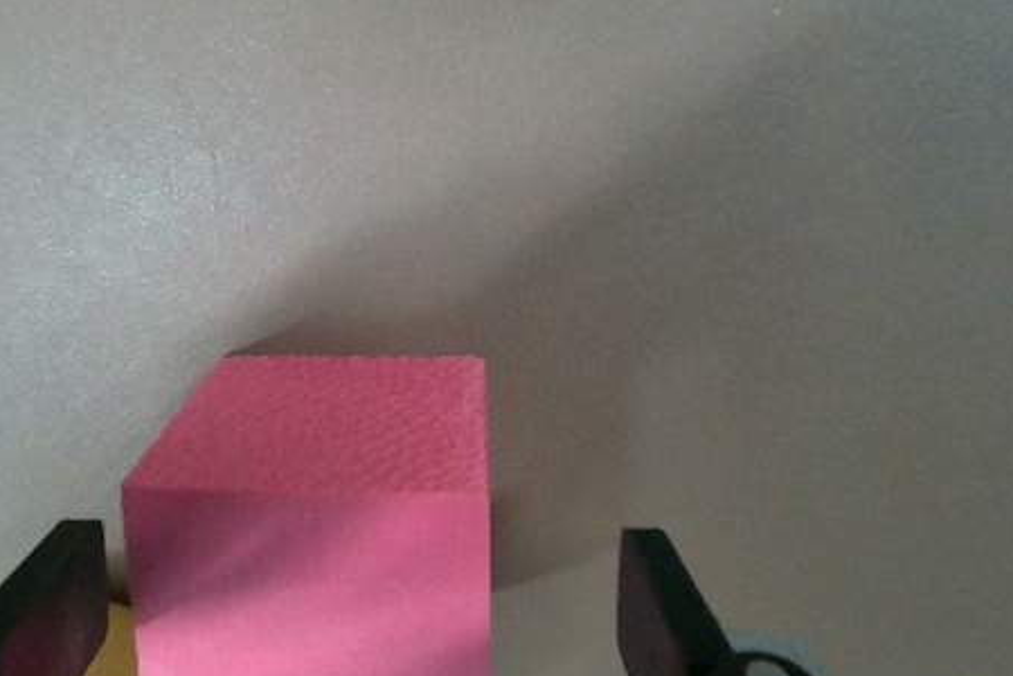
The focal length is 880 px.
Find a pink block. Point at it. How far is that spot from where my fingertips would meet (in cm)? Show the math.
Where the fingertips would meet: at (364, 571), depth ≈ 16.4 cm
Pink block: at (309, 530), depth ≈ 13.7 cm
Forward = object depth - fingertip depth = 13.7 - 16.4 = -2.7 cm
Right of the fingertips ≈ -0.7 cm
Down from the fingertips ≈ -1.7 cm
Total distance = √(forward² + right² + down²) = √((-2.7)² + (-0.7)² + (-1.7)²) = 3.3 cm
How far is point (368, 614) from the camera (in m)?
0.14
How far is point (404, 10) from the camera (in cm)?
18.1
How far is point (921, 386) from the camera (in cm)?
19.3
